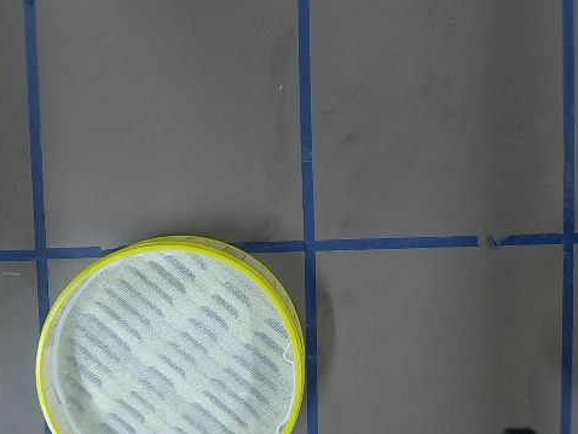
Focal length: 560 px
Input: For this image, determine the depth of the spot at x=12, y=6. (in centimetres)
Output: 50.1 cm
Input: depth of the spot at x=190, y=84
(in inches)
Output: 19.9 in
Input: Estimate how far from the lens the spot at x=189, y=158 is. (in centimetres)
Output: 50.8 cm
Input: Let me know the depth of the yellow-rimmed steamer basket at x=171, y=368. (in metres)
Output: 0.489 m
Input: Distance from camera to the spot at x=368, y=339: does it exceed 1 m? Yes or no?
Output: no
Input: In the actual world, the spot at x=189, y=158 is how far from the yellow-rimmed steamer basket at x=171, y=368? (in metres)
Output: 0.187 m
